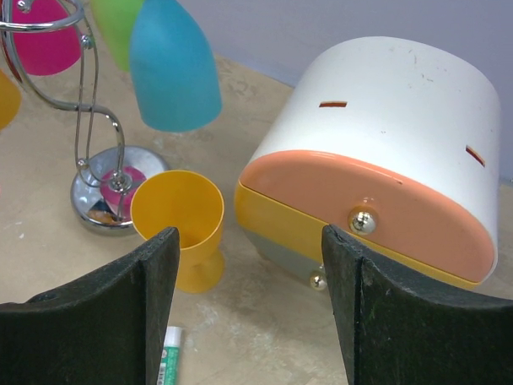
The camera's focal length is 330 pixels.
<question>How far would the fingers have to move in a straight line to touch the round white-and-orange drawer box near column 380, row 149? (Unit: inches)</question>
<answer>~5.3 inches.</answer>
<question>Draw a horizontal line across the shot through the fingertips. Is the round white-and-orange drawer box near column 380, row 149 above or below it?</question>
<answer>Above.</answer>
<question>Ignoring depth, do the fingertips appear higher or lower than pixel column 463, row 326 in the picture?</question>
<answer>Higher.</answer>
